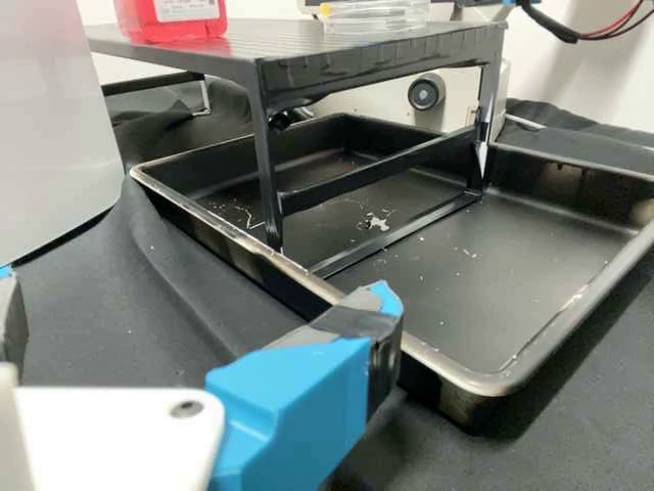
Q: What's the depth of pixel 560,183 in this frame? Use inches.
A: Estimated at 15.0 in.
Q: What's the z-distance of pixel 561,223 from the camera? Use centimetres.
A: I'd say 37.2 cm.
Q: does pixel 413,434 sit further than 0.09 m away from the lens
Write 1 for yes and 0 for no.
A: 1
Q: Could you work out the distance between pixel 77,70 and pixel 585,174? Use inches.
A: My estimate is 16.0 in.
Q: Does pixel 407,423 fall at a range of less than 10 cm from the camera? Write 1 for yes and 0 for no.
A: 0
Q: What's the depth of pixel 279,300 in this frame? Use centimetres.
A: The depth is 29.1 cm.
